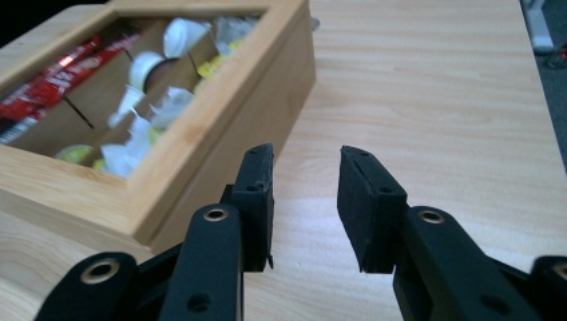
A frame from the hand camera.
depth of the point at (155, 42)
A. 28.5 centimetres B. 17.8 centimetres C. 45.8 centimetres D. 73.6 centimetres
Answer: A
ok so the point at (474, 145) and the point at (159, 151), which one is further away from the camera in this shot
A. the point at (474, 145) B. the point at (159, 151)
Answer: A
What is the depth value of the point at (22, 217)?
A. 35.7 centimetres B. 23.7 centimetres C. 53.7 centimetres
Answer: B
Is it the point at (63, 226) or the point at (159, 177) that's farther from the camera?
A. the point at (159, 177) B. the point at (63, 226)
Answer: B
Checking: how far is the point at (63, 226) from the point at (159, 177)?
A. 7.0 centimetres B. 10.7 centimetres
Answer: B
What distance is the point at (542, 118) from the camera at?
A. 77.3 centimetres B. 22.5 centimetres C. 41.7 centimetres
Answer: B
